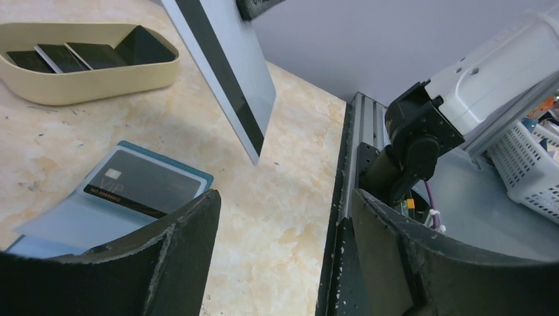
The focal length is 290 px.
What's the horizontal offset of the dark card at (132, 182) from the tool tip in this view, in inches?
5.4 in to the left
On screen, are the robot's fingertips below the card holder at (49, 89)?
yes
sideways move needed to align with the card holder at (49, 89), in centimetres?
23.2 cm to the left
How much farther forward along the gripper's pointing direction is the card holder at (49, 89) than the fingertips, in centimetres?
15.0 cm
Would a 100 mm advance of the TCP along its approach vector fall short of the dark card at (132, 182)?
no
